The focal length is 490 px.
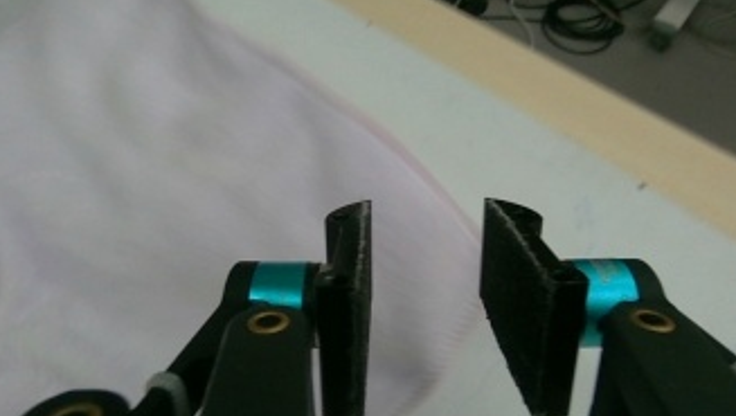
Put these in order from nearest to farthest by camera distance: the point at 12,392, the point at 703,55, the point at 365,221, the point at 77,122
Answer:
the point at 365,221 → the point at 12,392 → the point at 77,122 → the point at 703,55

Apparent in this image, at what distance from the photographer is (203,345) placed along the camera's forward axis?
7.3 centimetres

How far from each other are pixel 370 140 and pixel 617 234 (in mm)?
137

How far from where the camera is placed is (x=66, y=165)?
0.874 ft

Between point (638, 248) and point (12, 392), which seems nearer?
point (12, 392)

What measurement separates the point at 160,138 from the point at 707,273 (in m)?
0.29

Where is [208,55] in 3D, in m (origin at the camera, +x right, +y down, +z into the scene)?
(-0.102, -0.098, 0.317)

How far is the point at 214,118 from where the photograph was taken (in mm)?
285

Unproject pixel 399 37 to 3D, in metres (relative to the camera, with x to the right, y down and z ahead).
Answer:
(0.021, -0.114, 0.331)

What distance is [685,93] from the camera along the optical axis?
1189mm

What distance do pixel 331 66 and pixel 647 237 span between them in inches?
8.04

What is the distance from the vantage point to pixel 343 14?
1.117 feet

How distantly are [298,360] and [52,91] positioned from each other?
0.32 metres

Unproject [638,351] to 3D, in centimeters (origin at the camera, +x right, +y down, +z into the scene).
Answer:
(3.5, 1.9, 6.2)

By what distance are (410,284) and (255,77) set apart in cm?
16.5

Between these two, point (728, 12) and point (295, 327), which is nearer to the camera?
point (295, 327)

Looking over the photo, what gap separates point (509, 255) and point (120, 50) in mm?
318

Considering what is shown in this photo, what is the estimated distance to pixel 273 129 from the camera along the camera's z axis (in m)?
0.28

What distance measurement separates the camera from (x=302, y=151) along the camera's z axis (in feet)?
0.89

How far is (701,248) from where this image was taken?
23.4cm

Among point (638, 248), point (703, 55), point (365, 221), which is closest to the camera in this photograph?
point (365, 221)

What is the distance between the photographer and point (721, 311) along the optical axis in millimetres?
215

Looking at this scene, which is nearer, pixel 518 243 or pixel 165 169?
pixel 518 243
